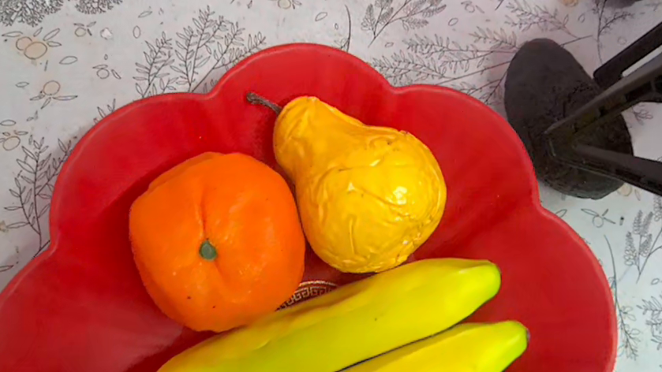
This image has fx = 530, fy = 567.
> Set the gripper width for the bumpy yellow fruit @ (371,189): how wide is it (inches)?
2.9 inches
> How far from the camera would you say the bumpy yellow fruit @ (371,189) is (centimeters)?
22.0 centimeters
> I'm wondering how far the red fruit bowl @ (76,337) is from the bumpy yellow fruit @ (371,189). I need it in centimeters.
13.1 centimeters
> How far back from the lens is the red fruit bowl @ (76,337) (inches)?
8.5 inches
